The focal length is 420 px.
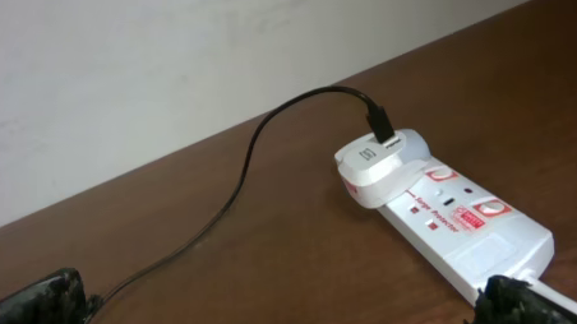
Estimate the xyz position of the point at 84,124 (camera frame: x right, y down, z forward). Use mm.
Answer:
(-295, -55, 596)

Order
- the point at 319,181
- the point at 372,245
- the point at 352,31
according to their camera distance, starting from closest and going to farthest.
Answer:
the point at 372,245
the point at 319,181
the point at 352,31

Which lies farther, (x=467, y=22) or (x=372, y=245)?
(x=467, y=22)

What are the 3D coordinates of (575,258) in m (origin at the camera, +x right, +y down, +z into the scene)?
(0.177, 0.059, 0.259)

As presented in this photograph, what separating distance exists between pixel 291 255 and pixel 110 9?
39.8 cm

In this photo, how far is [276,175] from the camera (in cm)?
47.2

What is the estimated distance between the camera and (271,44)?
57.2 cm

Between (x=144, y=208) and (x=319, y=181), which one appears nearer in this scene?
(x=319, y=181)

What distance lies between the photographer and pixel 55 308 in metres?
0.085

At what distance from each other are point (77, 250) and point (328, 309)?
356mm

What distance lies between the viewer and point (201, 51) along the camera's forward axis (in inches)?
22.24

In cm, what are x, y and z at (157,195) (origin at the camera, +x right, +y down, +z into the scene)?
(-17.1, 4.4, 54.3)

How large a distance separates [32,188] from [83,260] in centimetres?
22.9

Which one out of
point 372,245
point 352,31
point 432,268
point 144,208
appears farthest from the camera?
point 352,31

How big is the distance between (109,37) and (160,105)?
0.371ft

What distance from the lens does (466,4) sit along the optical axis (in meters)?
0.576

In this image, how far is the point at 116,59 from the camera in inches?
21.89

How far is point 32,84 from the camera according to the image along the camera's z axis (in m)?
0.559

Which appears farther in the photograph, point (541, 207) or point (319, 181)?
point (319, 181)

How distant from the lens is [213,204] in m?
0.472

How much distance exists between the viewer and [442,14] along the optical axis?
579 millimetres

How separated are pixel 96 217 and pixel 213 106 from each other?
22.1cm

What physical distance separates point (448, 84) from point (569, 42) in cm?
13.7
